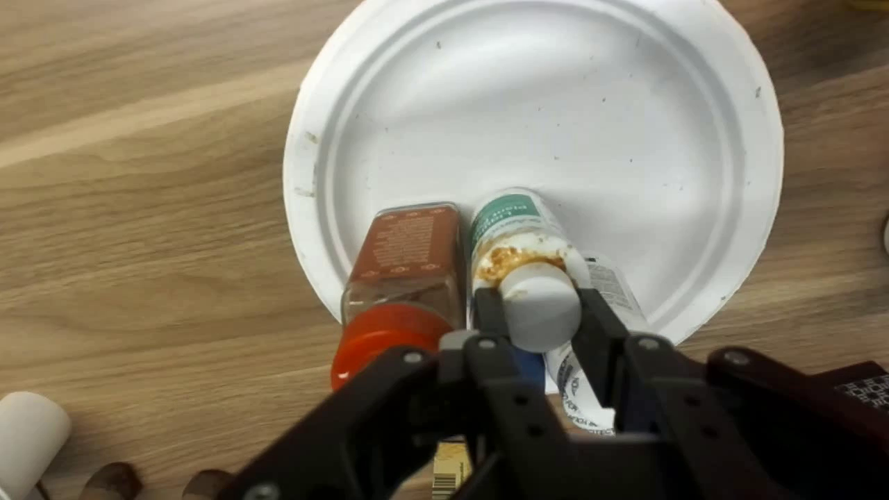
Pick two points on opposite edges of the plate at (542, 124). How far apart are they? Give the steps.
True span ~ 21.4 cm
Edge pixels: (283, 171), (783, 171)
Apparent span = 783 - 283 = 500 px
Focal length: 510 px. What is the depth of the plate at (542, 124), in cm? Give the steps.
Distance = focal length * true span / apparent span = 510 * 21.4 / 500 = 21.8 cm
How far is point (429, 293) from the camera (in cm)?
17.8
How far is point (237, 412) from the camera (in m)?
0.322
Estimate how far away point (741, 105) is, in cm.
20.4
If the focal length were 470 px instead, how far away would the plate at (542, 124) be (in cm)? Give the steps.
Distance = focal length * true span / apparent span = 470 * 21.4 / 500 = 20.1 cm
